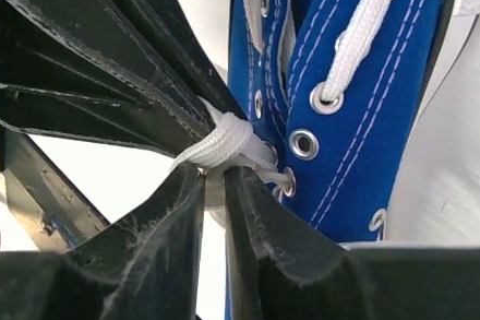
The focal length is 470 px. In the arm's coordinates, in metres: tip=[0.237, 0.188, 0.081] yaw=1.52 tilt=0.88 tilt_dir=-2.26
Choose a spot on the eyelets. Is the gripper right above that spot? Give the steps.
Eyelets: pixel (302, 142)
Where the gripper would land: (214, 171)
Error right in the picture ~ 0.021 m
Error up in the picture ~ 0.012 m
Picture right, in the arm's axes = (cos(yaw), sin(yaw)) = (cos(1.52), sin(1.52)) = (0.051, 0.999)
Picture up, in the arm's axes = (-sin(yaw), cos(yaw)) = (-0.999, 0.051)
Move = error right * picture right + error up * picture up = 0.021 * (0.051, 0.999) + 0.012 * (-0.999, 0.051) = (-0.011, 0.022) m
Target = tip + move = (0.237, 0.188) + (-0.011, 0.022) = (0.226, 0.210) m
Length of the move = sqrt((-0.011)**2 + 0.022**2) = 0.025 m
Lined up (within 0.02 m)? 0.025 >= 0.02, so no
